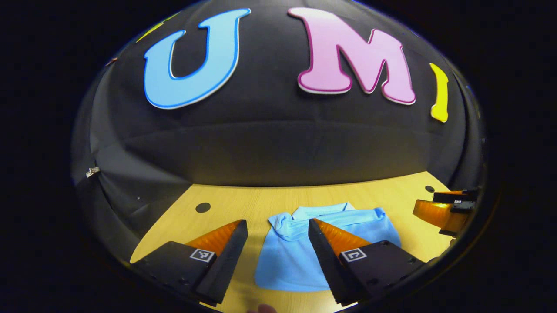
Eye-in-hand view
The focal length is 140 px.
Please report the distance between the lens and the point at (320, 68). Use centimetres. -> 22
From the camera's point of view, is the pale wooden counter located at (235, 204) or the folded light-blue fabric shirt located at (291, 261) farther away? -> pale wooden counter
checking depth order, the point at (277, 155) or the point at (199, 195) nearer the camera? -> point at (277, 155)
